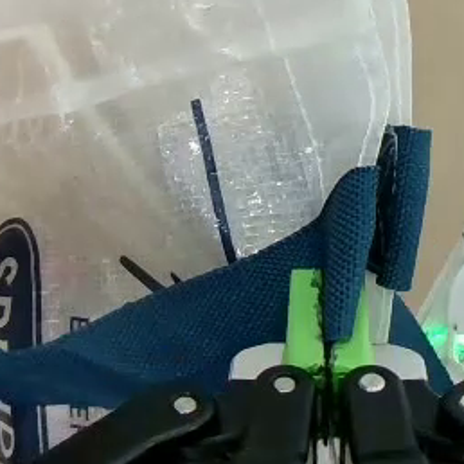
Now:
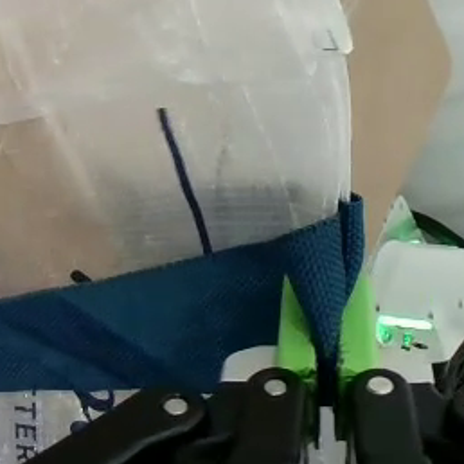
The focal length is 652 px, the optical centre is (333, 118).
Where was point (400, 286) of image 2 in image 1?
out of view
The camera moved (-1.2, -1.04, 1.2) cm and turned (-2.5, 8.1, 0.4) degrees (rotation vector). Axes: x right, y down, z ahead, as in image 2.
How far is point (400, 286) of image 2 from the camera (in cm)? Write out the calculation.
Same point in image 1: out of view, so can't triangulate
Depth by eye ≈ 83.9 cm
